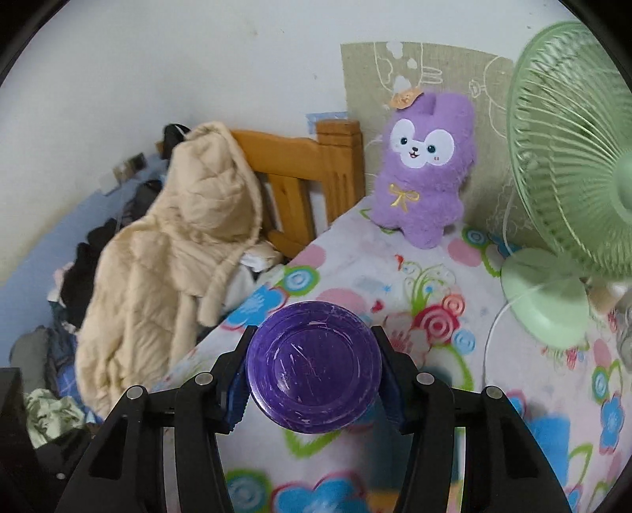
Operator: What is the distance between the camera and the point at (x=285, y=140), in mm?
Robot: 435 mm
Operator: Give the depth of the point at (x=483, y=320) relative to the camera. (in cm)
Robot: 22.4 cm
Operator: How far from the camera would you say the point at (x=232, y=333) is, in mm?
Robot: 260 mm
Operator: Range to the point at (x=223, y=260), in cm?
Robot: 53.2 cm
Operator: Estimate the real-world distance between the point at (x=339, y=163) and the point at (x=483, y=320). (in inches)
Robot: 12.8 in
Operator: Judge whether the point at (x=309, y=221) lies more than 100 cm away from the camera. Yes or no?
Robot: No
